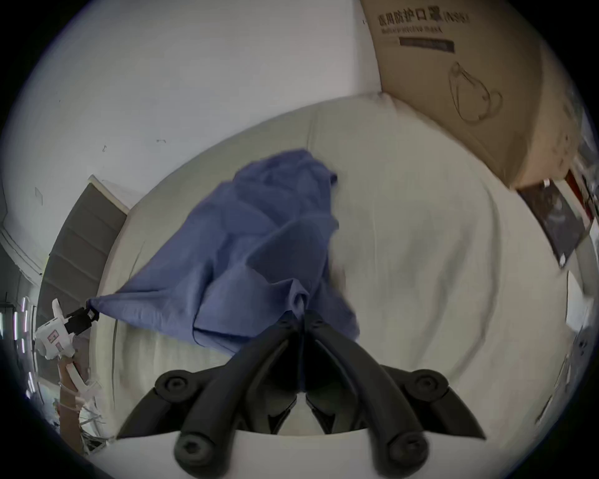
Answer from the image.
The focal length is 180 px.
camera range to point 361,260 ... 18 cm
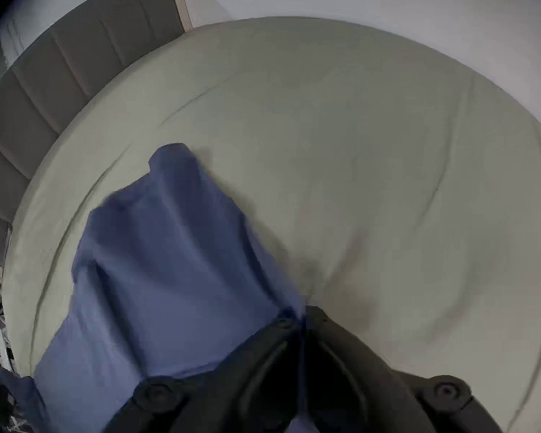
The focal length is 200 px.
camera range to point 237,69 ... 24 cm
